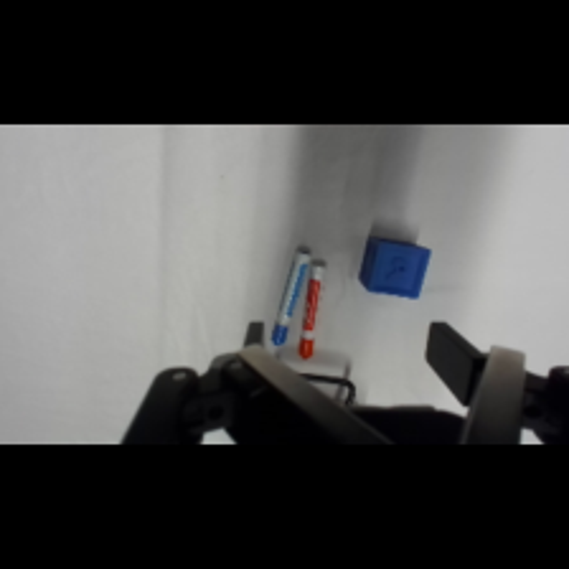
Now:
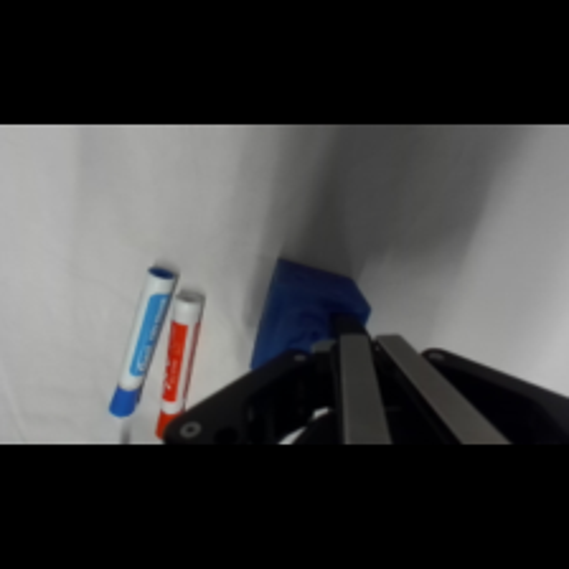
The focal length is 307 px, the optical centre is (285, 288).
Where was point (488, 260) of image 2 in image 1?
[485, 223]
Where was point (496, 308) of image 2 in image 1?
[495, 251]
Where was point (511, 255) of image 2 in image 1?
[498, 219]
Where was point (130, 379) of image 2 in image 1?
[286, 319]
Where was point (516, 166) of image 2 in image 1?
[492, 171]
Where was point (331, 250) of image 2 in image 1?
[396, 228]
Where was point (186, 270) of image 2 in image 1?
[315, 250]
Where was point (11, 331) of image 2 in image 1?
[212, 299]
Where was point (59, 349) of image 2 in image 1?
[239, 307]
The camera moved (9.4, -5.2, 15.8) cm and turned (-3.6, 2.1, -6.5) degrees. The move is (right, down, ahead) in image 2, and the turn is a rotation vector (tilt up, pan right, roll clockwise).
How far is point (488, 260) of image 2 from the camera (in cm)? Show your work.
Same point in image 1: (485, 223)
Lens distortion: small
Corrected for the turn = (485, 223) rotated by (3.6, -2.1, 6.5) degrees = (479, 227)
Disparity in y = 227 - 260 = -33 px
Pixels from centre = 227 - 288 = -61 px
Depth = (focal length * move down - pixels from centre * move ahead) / disparity = (307 * (-5.2) - (-61) * 15.8) / (-33) = (-1596.4 - (-963.8)) / (-33) = -632.6 / (-33) = 19.2 cm
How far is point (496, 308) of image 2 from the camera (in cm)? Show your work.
Same point in image 1: (495, 251)
Lens distortion: small
Corrected for the turn = (495, 251) rotated by (3.6, -2.1, 6.5) degrees = (484, 256)
Disparity in y = 256 - 308 = -52 px
Pixels from centre = 256 - 288 = -32 px
Depth = (focal length * move down - pixels from centre * move ahead) / disparity = (307 * (-5.2) - (-32) * 15.8) / (-52) = (-1596.4 - (-505.6)) / (-52) = -1090.8 / (-52) = 21.0 cm
